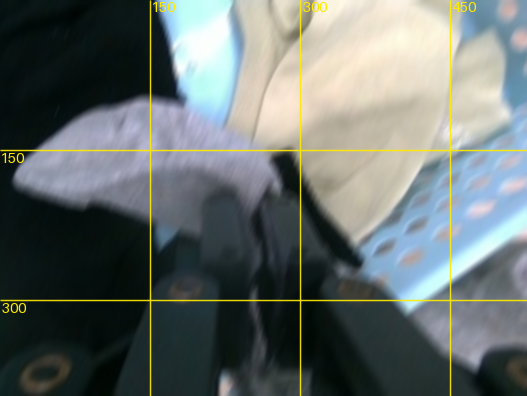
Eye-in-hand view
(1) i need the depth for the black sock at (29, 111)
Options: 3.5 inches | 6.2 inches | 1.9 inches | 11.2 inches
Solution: 6.2 inches
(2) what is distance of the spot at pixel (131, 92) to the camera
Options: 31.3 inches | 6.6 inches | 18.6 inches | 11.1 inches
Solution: 6.6 inches
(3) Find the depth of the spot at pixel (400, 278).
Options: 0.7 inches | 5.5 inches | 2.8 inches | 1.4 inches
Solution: 5.5 inches
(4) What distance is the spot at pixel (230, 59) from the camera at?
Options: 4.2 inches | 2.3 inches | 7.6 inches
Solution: 7.6 inches
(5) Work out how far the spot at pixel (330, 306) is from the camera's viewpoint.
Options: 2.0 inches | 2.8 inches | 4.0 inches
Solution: 2.8 inches
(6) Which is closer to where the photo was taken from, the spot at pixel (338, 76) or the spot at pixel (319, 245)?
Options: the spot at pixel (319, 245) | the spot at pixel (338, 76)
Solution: the spot at pixel (319, 245)
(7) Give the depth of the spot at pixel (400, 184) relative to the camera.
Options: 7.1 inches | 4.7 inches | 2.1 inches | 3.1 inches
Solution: 7.1 inches
